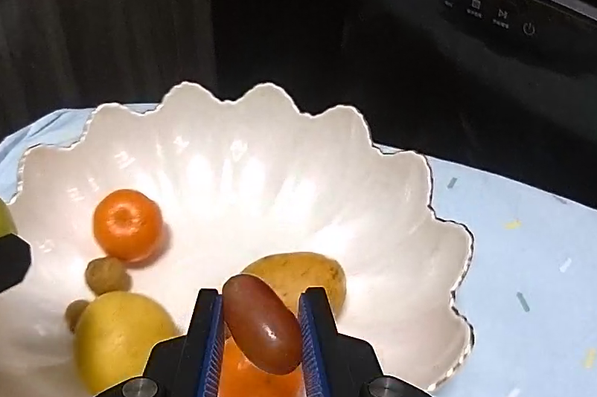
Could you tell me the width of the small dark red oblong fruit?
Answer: 0.6 in
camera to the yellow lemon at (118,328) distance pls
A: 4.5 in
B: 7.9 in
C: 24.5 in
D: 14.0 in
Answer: B
